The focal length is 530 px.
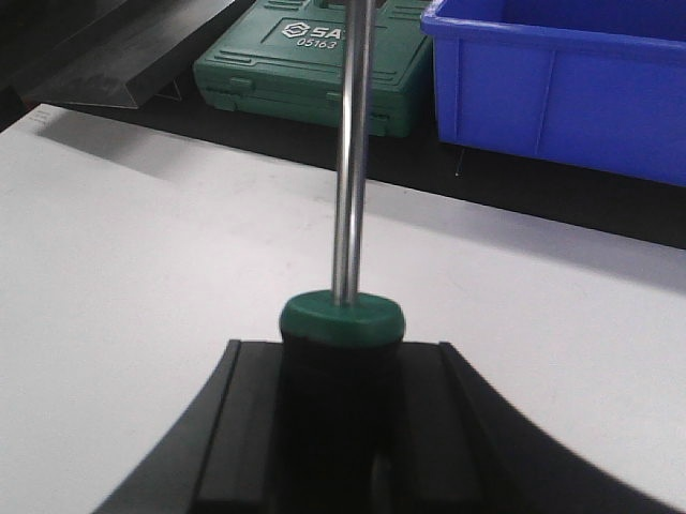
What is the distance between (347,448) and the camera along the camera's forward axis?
0.348ft

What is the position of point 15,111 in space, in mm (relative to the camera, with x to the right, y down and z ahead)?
(-601, -236, 980)

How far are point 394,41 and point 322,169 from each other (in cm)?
20.7

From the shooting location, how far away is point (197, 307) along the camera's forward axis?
2.026 ft

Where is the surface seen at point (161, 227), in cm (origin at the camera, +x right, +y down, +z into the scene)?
(-24.5, -1.7, 71.7)

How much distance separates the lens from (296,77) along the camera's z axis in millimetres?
722

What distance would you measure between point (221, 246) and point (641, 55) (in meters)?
0.502

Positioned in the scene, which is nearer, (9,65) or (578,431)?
(578,431)

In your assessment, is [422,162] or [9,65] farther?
[9,65]

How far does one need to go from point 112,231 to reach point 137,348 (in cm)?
20.6

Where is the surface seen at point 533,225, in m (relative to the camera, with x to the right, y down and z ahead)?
(0.226, -0.018, 0.638)

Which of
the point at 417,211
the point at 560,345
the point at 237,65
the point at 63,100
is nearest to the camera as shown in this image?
the point at 560,345

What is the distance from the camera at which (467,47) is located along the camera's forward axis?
1.910 ft

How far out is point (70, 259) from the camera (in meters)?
0.697

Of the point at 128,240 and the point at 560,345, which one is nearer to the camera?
the point at 560,345

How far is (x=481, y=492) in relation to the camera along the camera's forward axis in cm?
7.5

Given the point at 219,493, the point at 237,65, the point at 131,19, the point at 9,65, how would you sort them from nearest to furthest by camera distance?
1. the point at 219,493
2. the point at 237,65
3. the point at 131,19
4. the point at 9,65

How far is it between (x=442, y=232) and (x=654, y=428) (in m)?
0.292

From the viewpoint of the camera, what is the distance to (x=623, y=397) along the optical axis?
0.487 metres

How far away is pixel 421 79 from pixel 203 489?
689mm

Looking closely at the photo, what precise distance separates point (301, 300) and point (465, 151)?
610mm

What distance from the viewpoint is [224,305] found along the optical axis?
0.615 metres

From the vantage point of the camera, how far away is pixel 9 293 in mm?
670
